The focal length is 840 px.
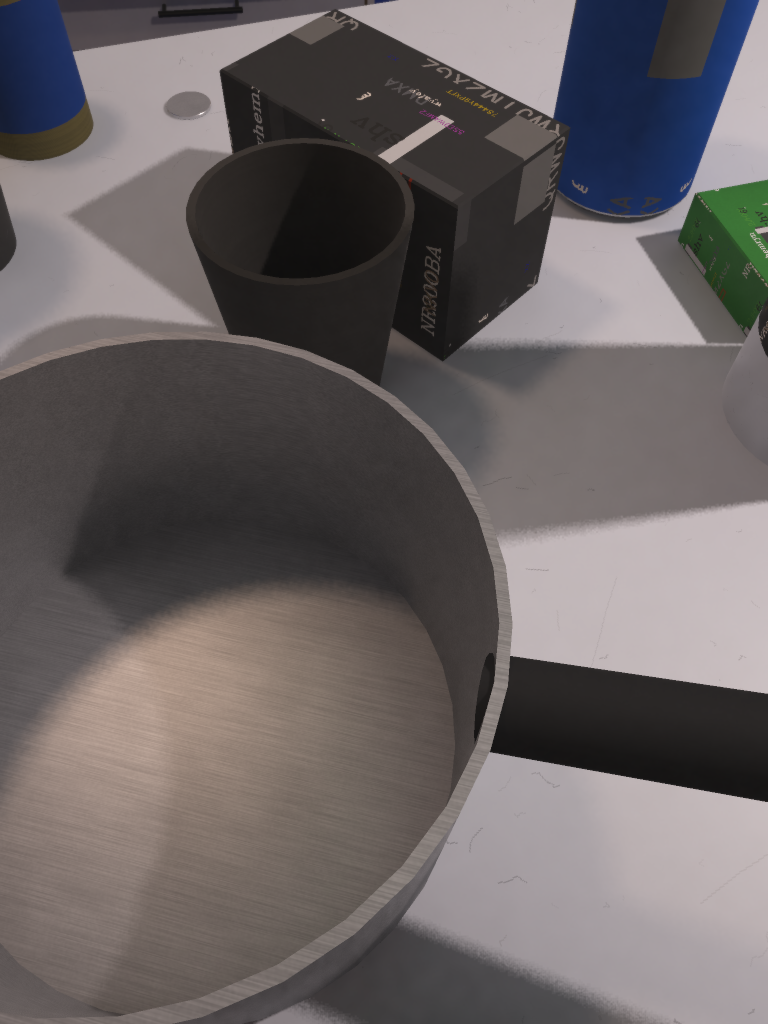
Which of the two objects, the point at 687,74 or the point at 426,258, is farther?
the point at 687,74

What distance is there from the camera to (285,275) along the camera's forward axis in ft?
1.102

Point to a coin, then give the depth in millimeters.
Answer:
(188, 105), 458 millimeters

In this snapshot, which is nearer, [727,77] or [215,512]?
[215,512]

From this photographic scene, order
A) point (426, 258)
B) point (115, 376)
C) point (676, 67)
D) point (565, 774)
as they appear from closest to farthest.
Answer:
point (115, 376), point (565, 774), point (426, 258), point (676, 67)

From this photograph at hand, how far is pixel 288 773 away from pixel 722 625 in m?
0.158

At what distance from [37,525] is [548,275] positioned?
0.250 meters

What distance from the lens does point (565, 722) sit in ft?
0.580

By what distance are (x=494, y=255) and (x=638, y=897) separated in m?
0.236

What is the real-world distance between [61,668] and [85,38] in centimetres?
167.7

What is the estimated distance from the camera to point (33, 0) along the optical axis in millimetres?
380

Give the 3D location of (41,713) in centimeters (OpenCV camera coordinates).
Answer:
(-11.0, 6.5, 27.1)

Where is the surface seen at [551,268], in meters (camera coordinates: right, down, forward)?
(0.078, -0.114, 0.393)

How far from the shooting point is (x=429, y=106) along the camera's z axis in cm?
32.7

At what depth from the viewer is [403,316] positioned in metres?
0.359

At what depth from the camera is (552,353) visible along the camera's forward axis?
1.194 feet

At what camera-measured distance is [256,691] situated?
27.5 centimetres

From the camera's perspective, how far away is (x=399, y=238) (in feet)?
0.887
